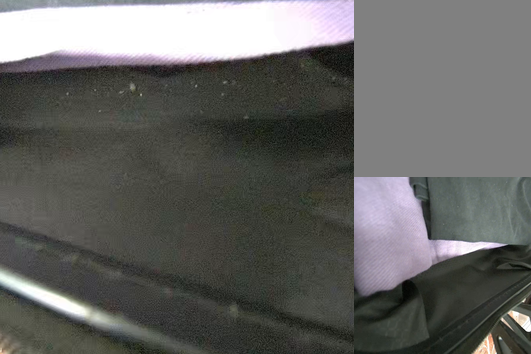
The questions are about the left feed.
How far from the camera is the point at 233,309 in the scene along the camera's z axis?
7.1 cm

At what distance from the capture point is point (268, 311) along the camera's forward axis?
0.073 meters

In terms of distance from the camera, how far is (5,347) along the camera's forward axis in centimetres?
6.7

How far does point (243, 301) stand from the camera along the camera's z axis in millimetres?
76

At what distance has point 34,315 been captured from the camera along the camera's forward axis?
0.069 m
